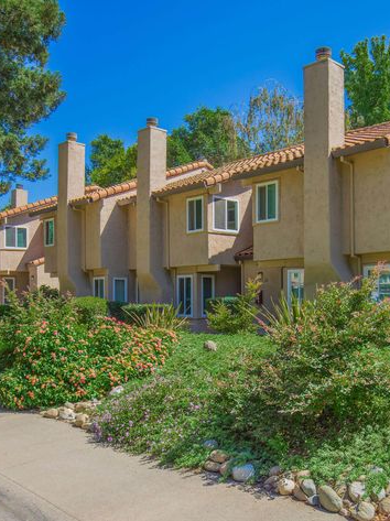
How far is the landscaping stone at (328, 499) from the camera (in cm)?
584.0
